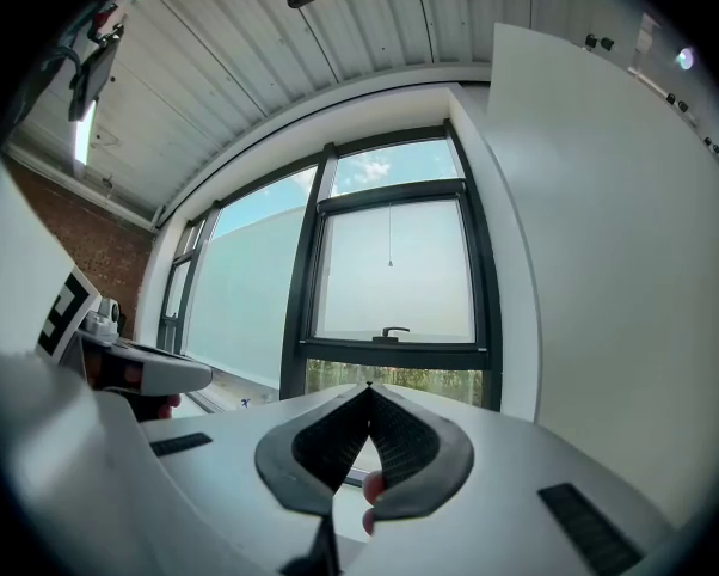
The estimated depth of the spot at (281, 160) from the camera is 1.411 m.
The estimated depth of the spot at (320, 366) from the camera is 0.900 m.
The estimated depth of the spot at (252, 356) from the camera is 1.047 m.
The estimated depth of the spot at (404, 144) from the camera is 1.156 m.
The estimated depth of the spot at (529, 218) from the camera is 0.335 m.
